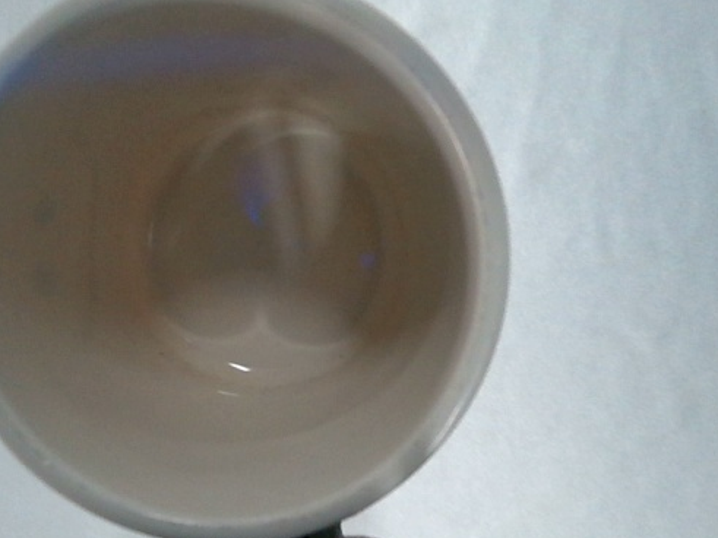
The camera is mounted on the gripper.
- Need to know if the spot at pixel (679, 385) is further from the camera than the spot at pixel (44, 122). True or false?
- true
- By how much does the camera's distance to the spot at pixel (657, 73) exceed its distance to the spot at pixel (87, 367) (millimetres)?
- Depth difference is 166 mm.
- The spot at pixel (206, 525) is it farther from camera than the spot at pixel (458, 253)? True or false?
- false
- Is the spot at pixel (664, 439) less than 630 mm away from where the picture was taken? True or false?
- true
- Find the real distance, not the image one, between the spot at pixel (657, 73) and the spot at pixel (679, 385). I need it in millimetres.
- roughly 149 mm
